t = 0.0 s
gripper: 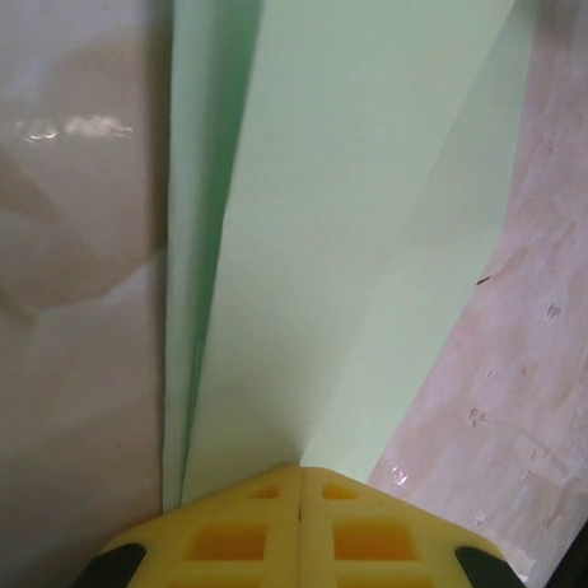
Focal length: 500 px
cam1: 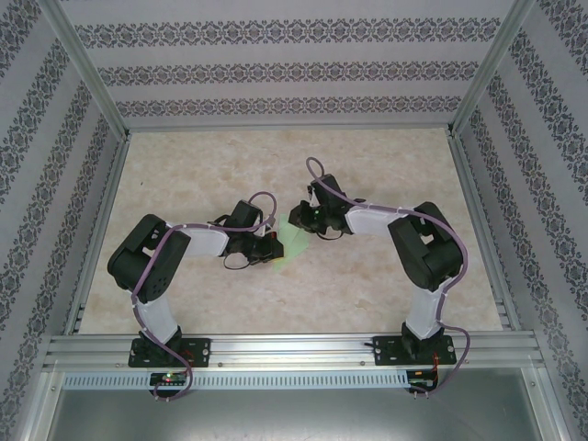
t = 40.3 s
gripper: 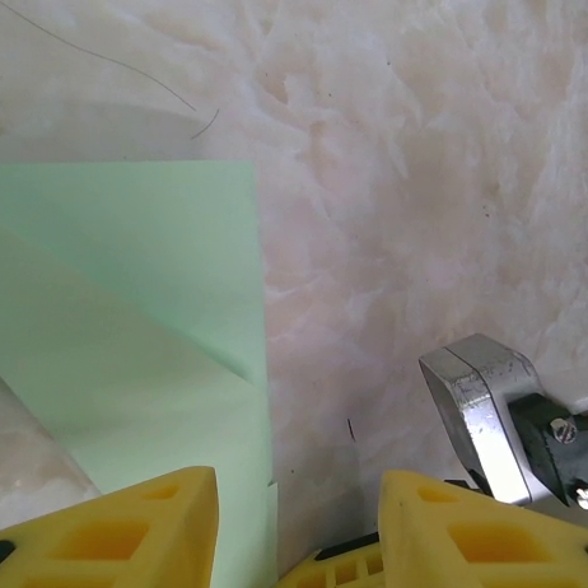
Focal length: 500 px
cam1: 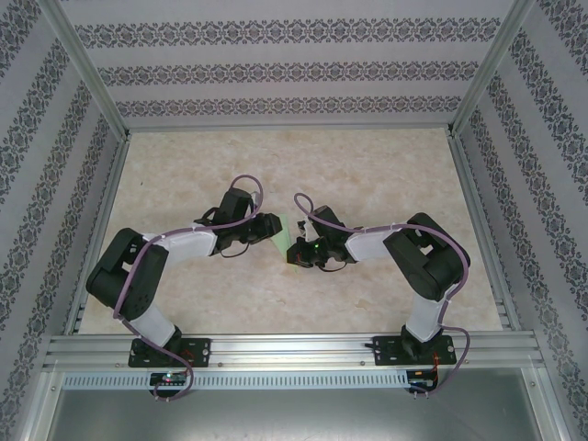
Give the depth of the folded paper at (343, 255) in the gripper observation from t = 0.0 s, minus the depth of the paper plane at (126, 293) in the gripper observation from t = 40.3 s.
-0.042 meters.
